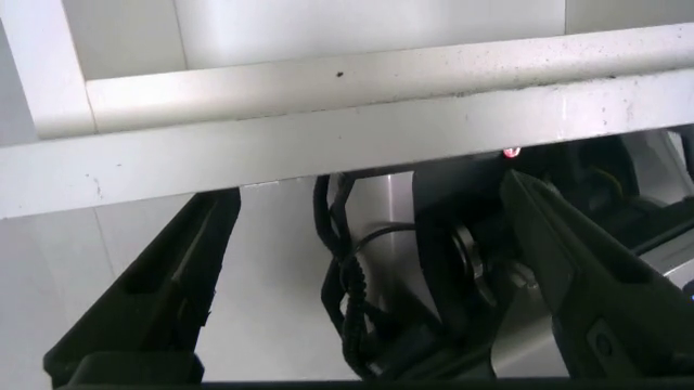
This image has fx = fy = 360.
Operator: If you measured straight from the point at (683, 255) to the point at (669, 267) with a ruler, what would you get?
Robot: 1.8 cm.
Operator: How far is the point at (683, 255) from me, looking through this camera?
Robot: 26.0 cm.
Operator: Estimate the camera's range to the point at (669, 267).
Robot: 25.5 cm.
